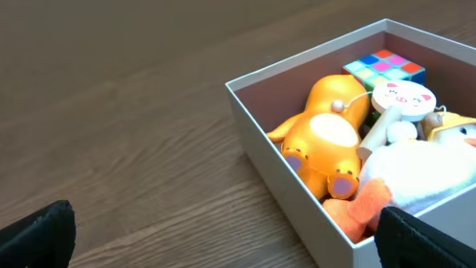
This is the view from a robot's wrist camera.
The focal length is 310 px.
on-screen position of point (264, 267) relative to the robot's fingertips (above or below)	Below.
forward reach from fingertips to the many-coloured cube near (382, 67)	23.4 centimeters.
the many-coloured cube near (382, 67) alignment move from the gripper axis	16.0 centimeters right, 3.1 centimeters down.
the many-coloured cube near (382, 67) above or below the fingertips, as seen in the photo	Above.
